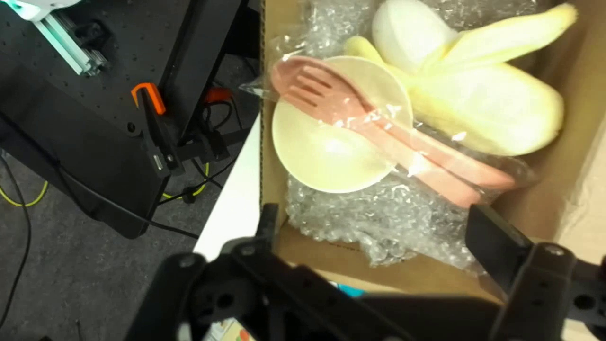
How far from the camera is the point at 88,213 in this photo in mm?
493

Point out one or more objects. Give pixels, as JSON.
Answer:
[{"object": "cream bowl", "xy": [326, 156]}, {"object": "yellow peeled toy banana", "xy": [496, 104]}]

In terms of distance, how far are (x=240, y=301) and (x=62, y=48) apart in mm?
421

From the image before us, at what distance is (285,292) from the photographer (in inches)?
3.48

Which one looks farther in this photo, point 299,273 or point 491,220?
point 491,220

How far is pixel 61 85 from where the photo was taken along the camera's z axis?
0.442 m

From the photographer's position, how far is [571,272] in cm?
10.4

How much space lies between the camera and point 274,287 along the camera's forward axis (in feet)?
0.300

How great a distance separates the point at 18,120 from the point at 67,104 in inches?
3.71

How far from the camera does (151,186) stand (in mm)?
452

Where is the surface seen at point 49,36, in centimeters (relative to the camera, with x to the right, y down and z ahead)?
(-29.3, -15.6, 39.8)

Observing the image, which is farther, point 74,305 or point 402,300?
point 74,305

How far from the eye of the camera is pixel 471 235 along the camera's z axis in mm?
155

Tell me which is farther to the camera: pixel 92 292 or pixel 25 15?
pixel 92 292

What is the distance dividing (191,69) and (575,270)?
0.387 metres

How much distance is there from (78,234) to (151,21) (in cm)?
162.4

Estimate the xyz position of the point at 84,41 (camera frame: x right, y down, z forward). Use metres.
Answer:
(-0.250, -0.148, 0.394)

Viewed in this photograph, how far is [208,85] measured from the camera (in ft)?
1.322
